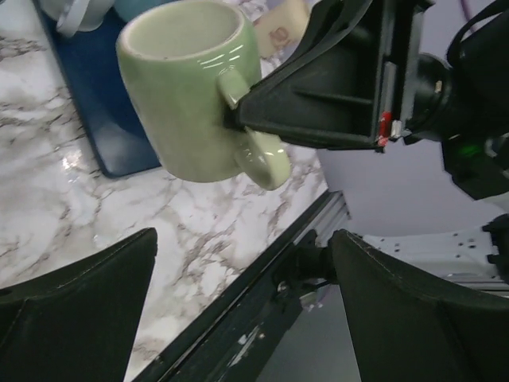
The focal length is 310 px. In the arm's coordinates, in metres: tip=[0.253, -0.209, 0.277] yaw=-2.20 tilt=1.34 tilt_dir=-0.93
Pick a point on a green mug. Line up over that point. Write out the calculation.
Green mug: pixel (188, 52)
Going straight down, the gripper lands at: (46, 265)
Offset right in the image ≈ -0.037 m (as if seen from straight overhead; perspective puts the point's pixel right of the landing spot)
Offset up in the image ≈ 0.086 m
Image right, in the arm's axes = (cos(yaw), sin(yaw)) = (cos(-2.20), sin(-2.20)) = (-0.589, -0.808)
Image up, in the arm's axes = (-sin(yaw), cos(yaw)) = (0.808, -0.589)
Move = offset right × image right + offset up × image up = -0.037 × (-0.589, -0.808) + 0.086 × (0.808, -0.589) = (0.091, -0.021) m
New position = tip + move = (0.253, -0.209) + (0.091, -0.021) = (0.344, -0.230) m
Length of the move = √(0.091² + (-0.021)²) = 0.093 m
Lined up before moving (within 0.02 m)? 0.093 ≥ 0.02, so no
